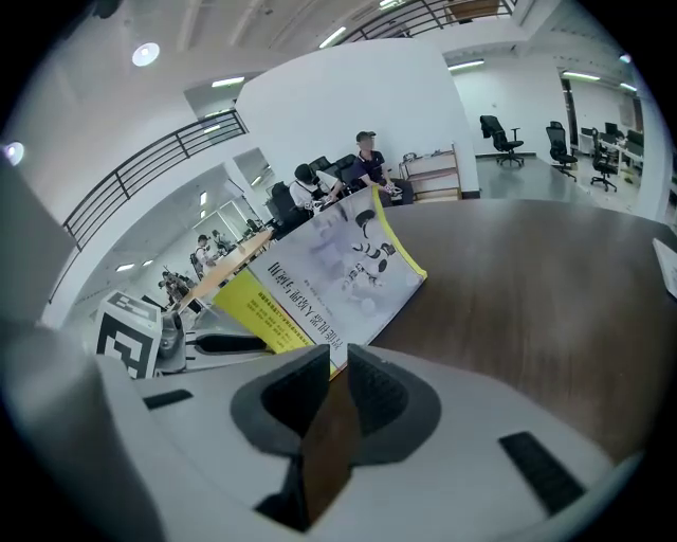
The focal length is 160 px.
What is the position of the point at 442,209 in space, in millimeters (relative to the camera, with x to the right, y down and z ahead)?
(316, -182, 416)

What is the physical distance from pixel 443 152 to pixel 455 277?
7.155ft

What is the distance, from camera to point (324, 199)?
1740mm

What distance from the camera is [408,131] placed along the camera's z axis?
156.6cm

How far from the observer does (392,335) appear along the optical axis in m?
0.220

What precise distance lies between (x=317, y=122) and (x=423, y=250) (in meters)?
3.013

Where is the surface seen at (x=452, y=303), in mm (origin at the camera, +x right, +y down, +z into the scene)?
(173, 51, 210)

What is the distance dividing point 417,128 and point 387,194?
997 millimetres

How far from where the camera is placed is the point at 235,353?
0.157 m

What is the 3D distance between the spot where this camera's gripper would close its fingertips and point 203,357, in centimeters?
13.9

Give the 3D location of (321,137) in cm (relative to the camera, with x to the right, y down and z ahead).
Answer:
(-28.3, -226.0, 227.5)

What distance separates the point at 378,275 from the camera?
0.798 feet

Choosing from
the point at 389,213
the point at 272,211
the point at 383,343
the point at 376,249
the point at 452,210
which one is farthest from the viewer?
the point at 272,211

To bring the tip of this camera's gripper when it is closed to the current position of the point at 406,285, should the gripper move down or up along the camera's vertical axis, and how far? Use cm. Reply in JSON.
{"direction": "up", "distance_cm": 2.7}

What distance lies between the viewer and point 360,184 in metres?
2.046

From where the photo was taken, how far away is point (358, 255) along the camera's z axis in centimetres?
23.4

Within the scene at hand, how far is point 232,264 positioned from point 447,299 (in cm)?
145.0

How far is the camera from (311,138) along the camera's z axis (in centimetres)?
238.1

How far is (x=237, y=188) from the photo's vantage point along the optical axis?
8.479 feet

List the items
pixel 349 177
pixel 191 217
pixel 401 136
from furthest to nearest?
pixel 191 217, pixel 349 177, pixel 401 136

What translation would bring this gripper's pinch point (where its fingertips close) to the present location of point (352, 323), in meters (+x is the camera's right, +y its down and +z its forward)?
(0.029, 0.024, 0.115)

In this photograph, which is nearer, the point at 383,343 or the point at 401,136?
the point at 383,343

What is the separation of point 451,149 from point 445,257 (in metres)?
2.176

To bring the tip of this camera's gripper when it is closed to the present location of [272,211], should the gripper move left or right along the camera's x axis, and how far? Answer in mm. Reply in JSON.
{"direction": "left", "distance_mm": 1409}

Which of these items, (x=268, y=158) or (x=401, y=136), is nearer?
(x=401, y=136)

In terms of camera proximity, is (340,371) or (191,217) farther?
(191,217)
